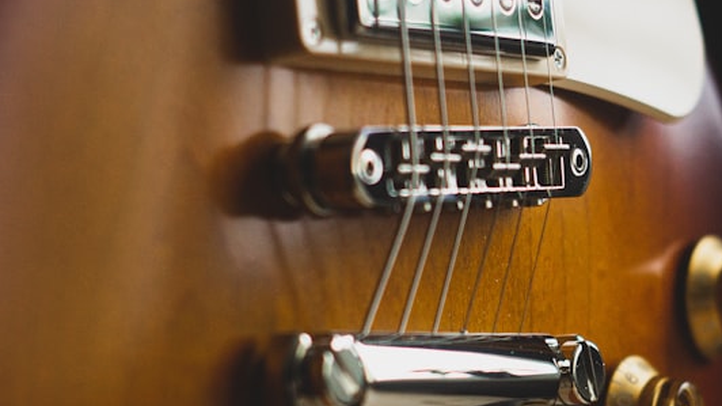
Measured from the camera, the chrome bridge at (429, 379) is 40cm away.
